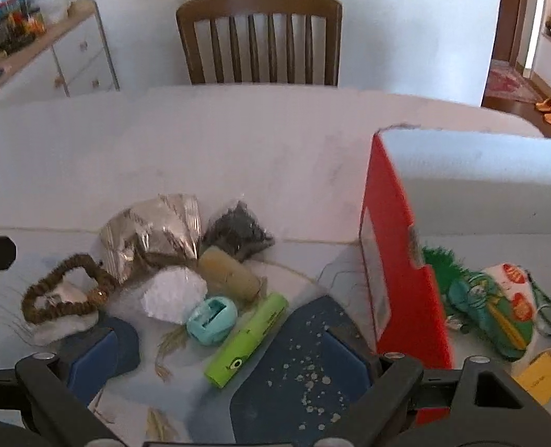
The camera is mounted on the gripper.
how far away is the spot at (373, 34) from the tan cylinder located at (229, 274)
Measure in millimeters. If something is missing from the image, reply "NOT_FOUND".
1083 mm
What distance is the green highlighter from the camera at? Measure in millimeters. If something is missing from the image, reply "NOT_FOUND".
258 mm
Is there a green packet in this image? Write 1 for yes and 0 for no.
1
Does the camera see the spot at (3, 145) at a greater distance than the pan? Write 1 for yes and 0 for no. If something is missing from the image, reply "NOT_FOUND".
NOT_FOUND
